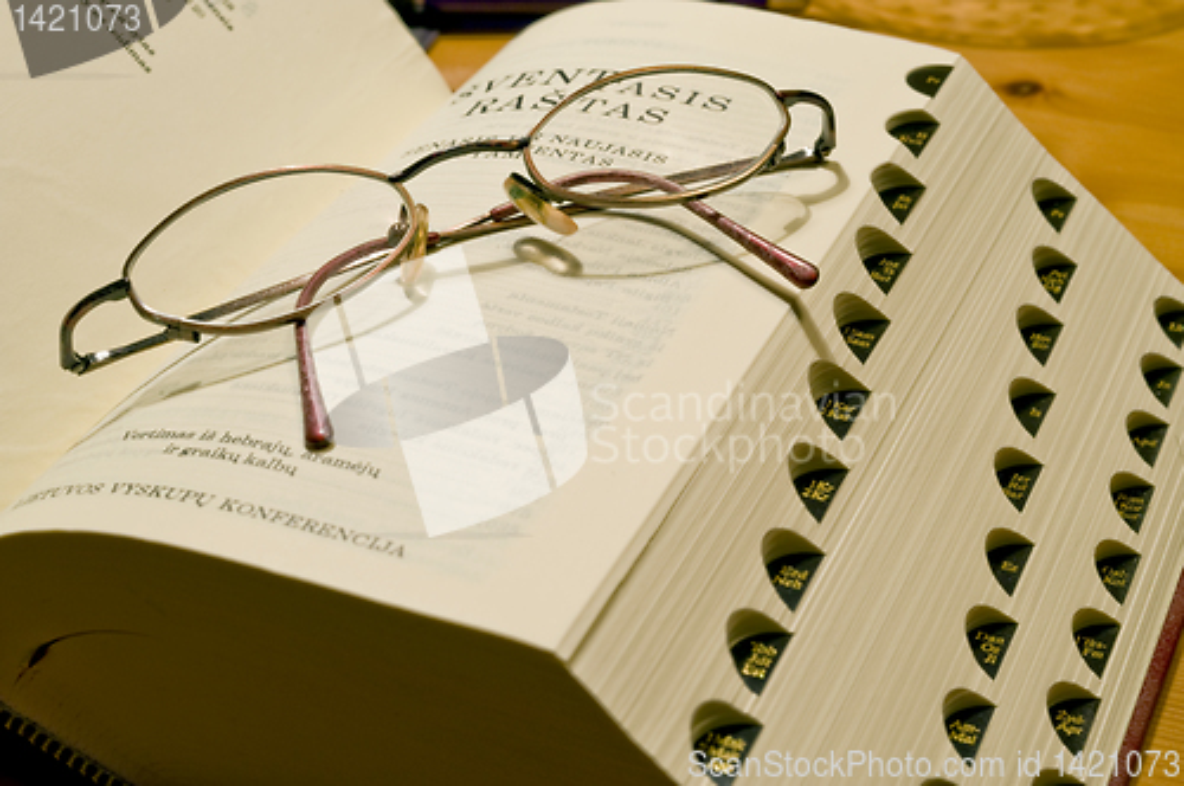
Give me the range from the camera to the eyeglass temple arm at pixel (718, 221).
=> About 22.6 centimeters
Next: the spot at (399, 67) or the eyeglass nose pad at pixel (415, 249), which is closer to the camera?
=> The eyeglass nose pad at pixel (415, 249)
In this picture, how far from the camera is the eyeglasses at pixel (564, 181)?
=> About 23.7 centimeters
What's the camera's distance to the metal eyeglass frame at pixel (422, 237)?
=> About 23.1 centimeters
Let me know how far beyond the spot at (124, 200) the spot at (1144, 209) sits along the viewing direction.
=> About 4.3 centimeters
